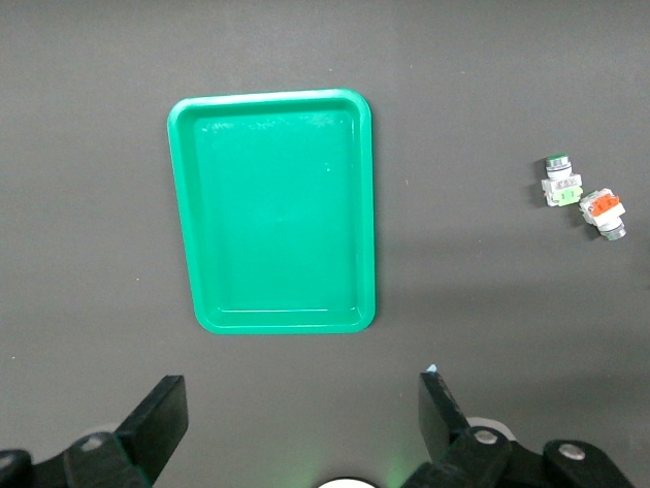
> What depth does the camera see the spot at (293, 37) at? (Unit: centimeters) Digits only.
51.0
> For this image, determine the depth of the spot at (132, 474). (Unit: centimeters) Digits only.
8.6
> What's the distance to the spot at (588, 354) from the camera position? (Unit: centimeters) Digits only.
57.7
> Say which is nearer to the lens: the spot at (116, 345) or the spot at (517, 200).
spot at (517, 200)
